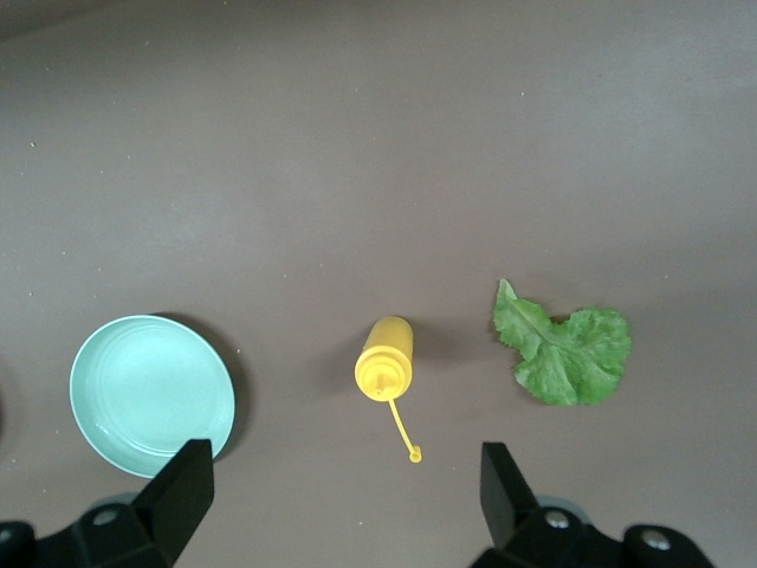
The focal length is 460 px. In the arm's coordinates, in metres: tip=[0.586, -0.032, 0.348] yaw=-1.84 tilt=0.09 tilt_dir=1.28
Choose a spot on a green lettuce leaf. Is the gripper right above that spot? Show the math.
Green lettuce leaf: pixel (574, 357)
Spot straight below the gripper: (398, 303)
Gap right in the picture ≈ 0.189 m
Gap up in the picture ≈ -0.059 m
Picture right, in the arm's axes = (cos(yaw), sin(yaw)) = (cos(-1.84), sin(-1.84)) = (-0.266, -0.964)
Picture up, in the arm's axes = (-sin(yaw), cos(yaw)) = (0.964, -0.266)
Move = gap right · picture right + gap up · picture up = 0.189 · (-0.266, -0.964) + (-0.059) · (0.964, -0.266) = (-0.107, -0.167) m
Goal = tip + move = (0.586, -0.032) + (-0.107, -0.167) = (0.479, -0.199) m
Length of the move = √((-0.107)² + (-0.167)²) = 0.198 m
Lined up (within 0.02 m)? 0.198 ≥ 0.02, so no
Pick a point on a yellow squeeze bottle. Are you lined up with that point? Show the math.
Yellow squeeze bottle: pixel (385, 361)
Spot straight below the gripper: (398, 303)
Gap right in the picture ≈ -0.004 m
Gap up in the picture ≈ -0.025 m
Picture right, in the arm's axes = (cos(yaw), sin(yaw)) = (cos(-1.84), sin(-1.84)) = (-0.266, -0.964)
Picture up, in the arm's axes = (-sin(yaw), cos(yaw)) = (0.964, -0.266)
Move = gap right · picture right + gap up · picture up = -0.004 · (-0.266, -0.964) + (-0.025) · (0.964, -0.266) = (-0.023, 0.011) m
Goal = tip + move = (0.586, -0.032) + (-0.023, 0.011) = (0.563, -0.021) m
Length of the move = √((-0.023)² + 0.011²) = 0.025 m
Lined up (within 0.02 m)? 0.025 ≥ 0.02, so no
